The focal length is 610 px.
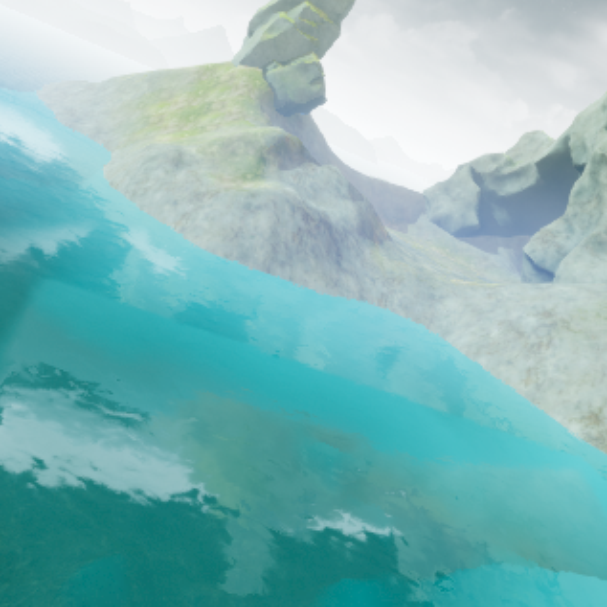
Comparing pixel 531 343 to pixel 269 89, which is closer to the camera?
pixel 531 343

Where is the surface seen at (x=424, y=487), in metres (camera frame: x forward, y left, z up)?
(32.58, -5.93, -8.77)

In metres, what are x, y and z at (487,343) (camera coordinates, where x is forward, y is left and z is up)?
(42.39, -12.24, -2.33)

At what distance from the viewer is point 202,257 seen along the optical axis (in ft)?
125

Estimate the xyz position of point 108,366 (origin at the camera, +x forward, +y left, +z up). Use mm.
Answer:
(30605, 9591, -2847)

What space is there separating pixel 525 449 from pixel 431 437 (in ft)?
19.9

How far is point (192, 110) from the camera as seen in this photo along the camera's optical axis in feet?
191

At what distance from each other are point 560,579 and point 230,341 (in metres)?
18.5

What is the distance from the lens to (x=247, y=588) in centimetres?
2582

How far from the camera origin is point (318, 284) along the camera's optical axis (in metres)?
41.5

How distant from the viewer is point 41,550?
21198 millimetres

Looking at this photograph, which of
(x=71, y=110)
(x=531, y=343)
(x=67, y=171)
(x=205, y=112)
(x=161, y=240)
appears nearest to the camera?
(x=161, y=240)

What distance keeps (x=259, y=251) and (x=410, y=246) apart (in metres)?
25.5

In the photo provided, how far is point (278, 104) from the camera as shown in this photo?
203ft

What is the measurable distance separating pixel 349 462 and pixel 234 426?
5.89 meters

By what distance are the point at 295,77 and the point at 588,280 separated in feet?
116

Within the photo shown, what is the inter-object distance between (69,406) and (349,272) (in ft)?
71.3

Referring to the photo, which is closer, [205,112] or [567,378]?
[567,378]

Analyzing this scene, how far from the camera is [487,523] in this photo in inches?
1257

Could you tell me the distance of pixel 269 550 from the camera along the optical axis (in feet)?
89.6

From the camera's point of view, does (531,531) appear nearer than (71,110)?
Yes

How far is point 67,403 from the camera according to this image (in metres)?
29.7

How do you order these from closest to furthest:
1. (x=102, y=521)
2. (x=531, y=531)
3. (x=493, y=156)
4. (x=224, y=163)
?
(x=102, y=521) < (x=531, y=531) < (x=224, y=163) < (x=493, y=156)
